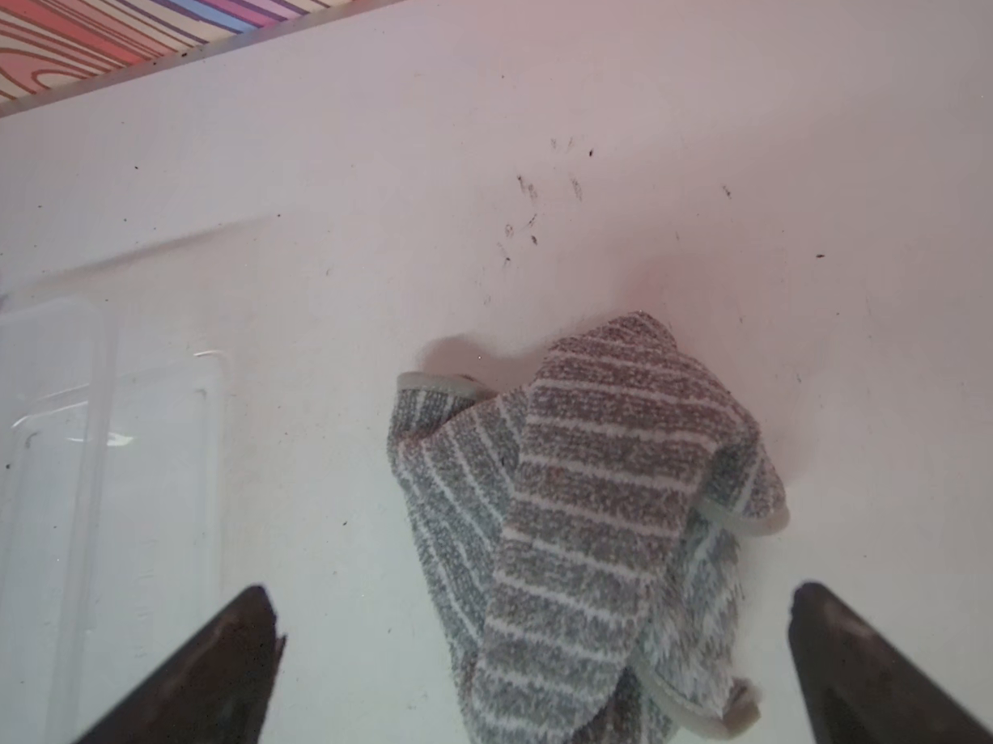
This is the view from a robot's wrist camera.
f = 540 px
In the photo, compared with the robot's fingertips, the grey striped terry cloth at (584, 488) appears higher.
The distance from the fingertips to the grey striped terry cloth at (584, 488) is 80 mm.
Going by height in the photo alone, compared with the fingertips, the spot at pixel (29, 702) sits lower.
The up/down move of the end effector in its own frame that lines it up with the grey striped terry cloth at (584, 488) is 37 mm down.
